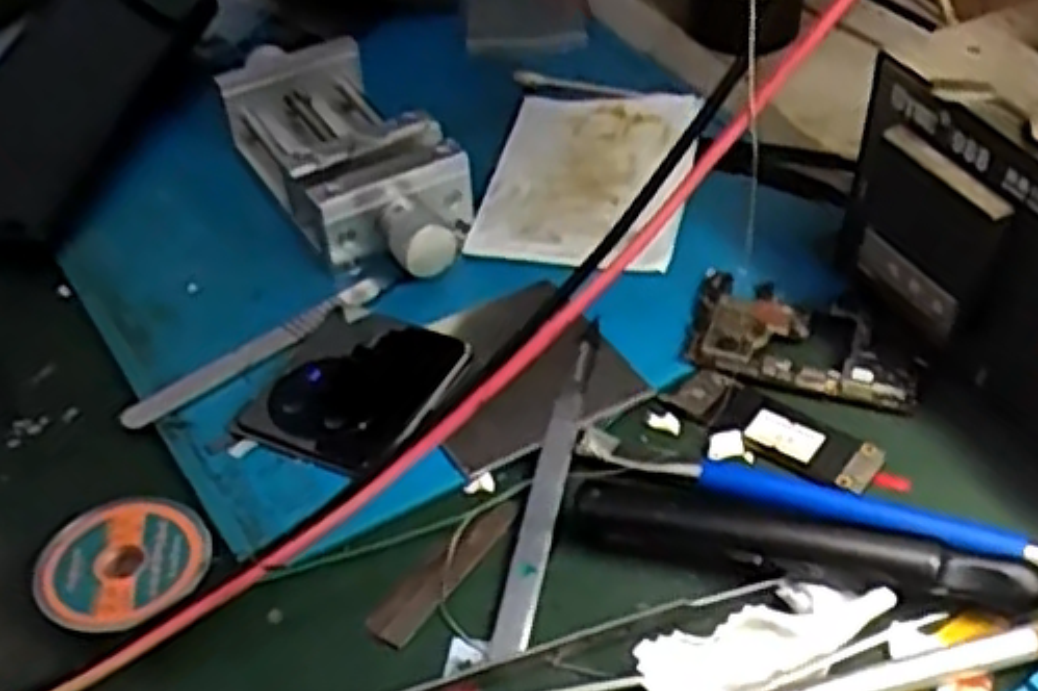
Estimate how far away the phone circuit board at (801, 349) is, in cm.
36.6
